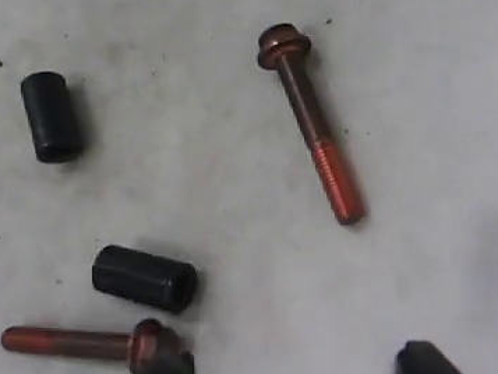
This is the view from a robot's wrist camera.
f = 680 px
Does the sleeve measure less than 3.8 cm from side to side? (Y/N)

Y

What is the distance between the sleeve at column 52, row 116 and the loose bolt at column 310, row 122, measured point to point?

9.3 cm

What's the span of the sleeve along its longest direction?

3.3 cm

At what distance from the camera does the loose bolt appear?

21.9 cm

